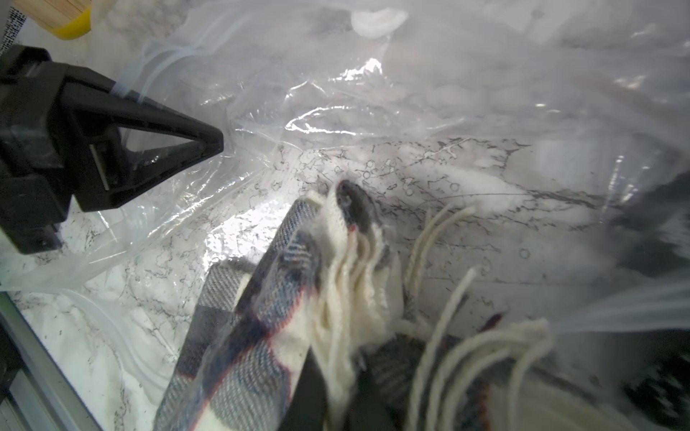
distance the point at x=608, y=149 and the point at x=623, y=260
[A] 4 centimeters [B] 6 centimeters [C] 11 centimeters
B
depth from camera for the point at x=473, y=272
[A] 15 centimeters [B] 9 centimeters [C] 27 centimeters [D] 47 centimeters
A
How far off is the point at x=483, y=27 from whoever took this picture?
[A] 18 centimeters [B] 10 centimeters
A
